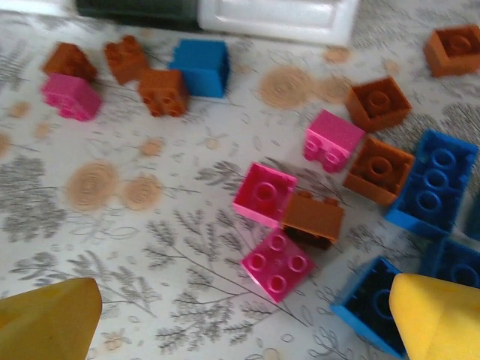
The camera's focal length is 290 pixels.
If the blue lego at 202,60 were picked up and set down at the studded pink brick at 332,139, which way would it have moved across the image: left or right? right
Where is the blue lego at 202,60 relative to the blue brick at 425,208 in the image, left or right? left
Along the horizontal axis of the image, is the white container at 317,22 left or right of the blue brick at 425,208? left
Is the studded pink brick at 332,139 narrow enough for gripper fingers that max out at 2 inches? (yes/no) yes
